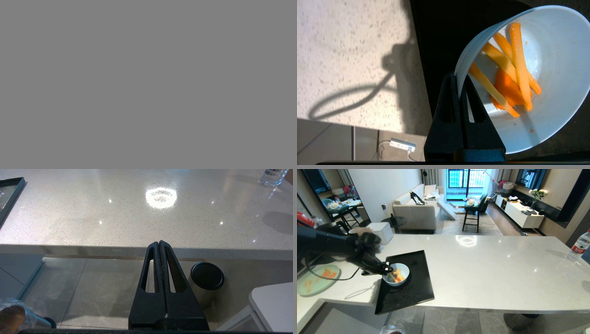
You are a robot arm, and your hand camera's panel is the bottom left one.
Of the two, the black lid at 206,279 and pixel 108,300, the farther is pixel 108,300.
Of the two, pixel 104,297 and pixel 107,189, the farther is pixel 104,297.
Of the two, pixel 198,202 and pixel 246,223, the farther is pixel 198,202.
